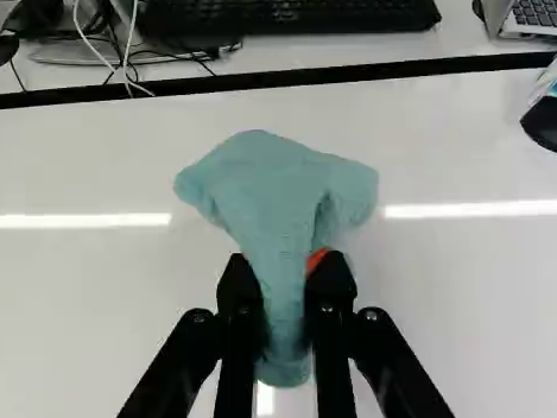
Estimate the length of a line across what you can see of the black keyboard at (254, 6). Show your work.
Actual size ~ 43.0 cm
Edge pixels: (146, 9), (433, 3)
Size in the image = sqrt((433 - 146)**2 + (9 - 3)**2) = 287 px
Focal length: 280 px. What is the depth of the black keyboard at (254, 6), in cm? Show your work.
Depth = focal length * actual size / size in the image = 280 * 43.0 / 287 = 42.0 cm
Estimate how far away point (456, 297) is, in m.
0.275
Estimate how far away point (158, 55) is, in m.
0.423
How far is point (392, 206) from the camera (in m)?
0.319
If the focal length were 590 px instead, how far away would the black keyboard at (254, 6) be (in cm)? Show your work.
Depth = focal length * actual size / size in the image = 590 * 43.0 / 287 = 88.4 cm
